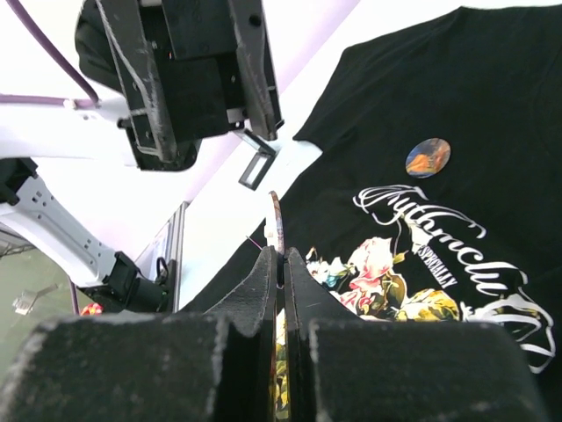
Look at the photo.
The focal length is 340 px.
Question: Using depth, how far is the point at (428, 156) from the point at (477, 368) in mm?
Answer: 330

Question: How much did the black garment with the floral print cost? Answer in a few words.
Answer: Can't tell from the photo.

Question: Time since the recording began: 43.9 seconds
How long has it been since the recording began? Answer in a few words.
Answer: 43.9 seconds

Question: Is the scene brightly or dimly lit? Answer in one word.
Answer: Brightly

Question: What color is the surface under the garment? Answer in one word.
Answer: White

